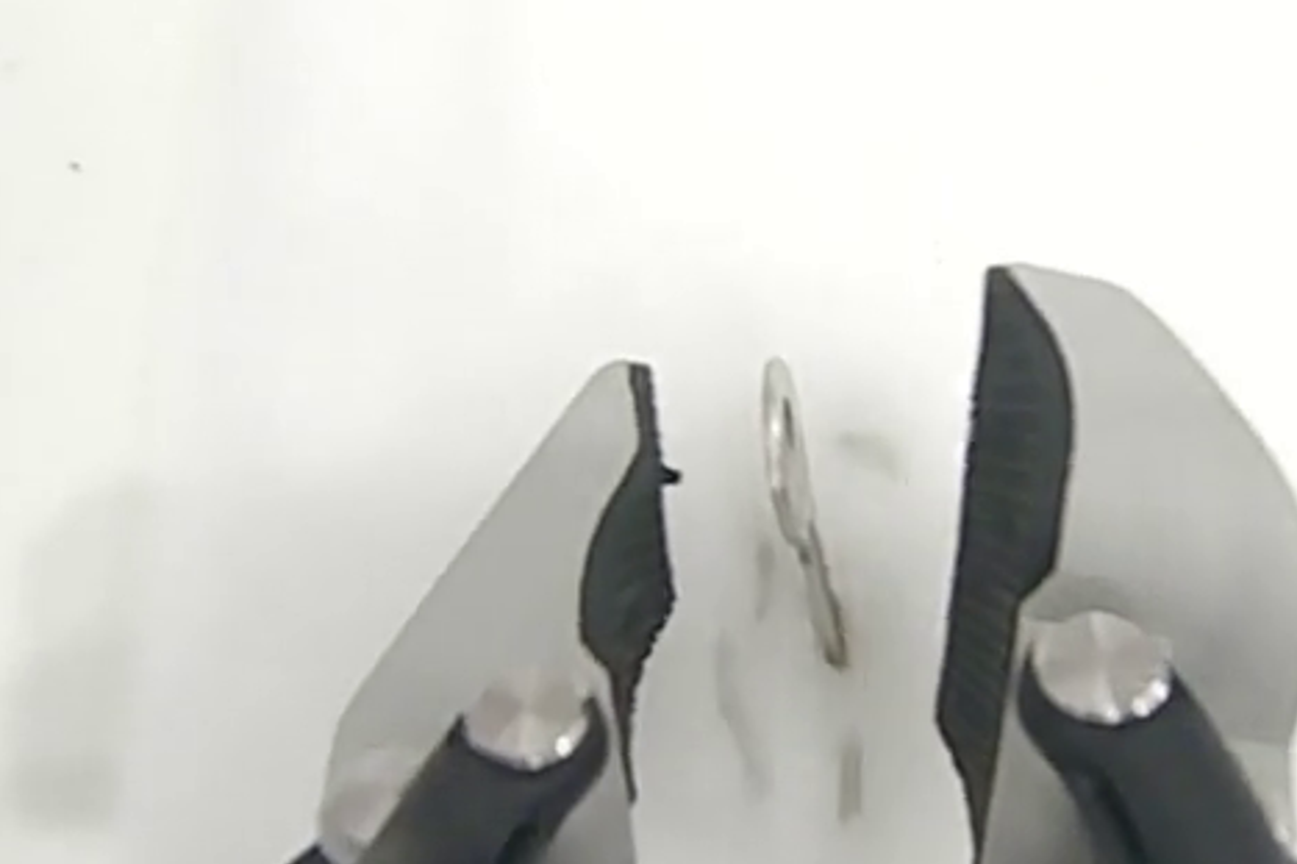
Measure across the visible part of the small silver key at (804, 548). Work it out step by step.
Physical size ~ 3.4 cm
Edges: (764, 365), (830, 667)
Size in the image = sqrt((830 - 764)**2 + (667 - 365)**2) = 309 px
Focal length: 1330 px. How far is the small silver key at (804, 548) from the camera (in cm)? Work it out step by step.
Depth = focal length * physical size / size in the image = 1330 * 3.4 / 309 = 14.6 cm
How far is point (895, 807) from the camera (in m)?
0.142
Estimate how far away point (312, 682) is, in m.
0.141
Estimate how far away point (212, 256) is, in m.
0.149
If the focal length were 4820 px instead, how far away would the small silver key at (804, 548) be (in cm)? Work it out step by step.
Depth = focal length * physical size / size in the image = 4820 * 3.4 / 309 = 53.0 cm
